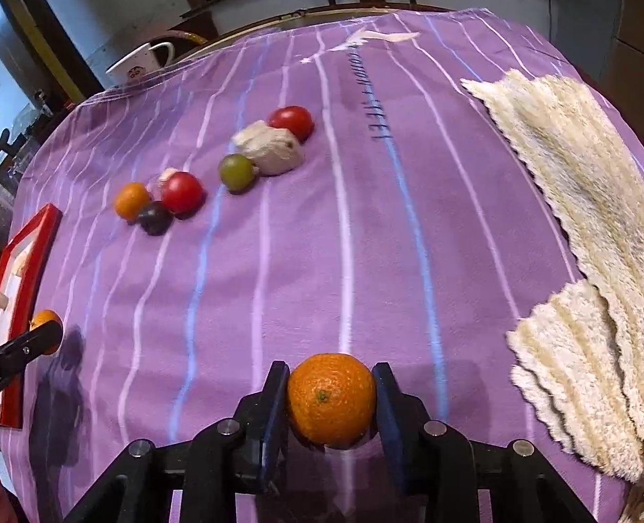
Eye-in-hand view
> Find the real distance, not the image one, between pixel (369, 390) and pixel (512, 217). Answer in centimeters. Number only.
13.2
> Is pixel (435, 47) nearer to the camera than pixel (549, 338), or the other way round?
pixel (549, 338)
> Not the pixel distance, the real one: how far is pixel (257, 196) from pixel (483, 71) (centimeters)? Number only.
28.2
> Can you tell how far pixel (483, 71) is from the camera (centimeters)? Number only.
24.8
